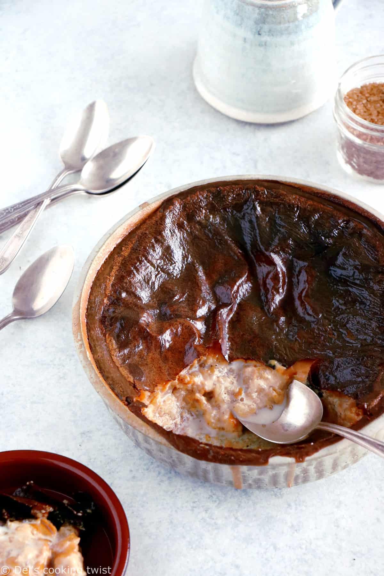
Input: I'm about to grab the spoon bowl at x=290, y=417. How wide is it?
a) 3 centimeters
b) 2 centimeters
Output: a) 3 centimeters
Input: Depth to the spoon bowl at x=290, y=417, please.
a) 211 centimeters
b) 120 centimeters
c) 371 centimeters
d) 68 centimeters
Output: d) 68 centimeters
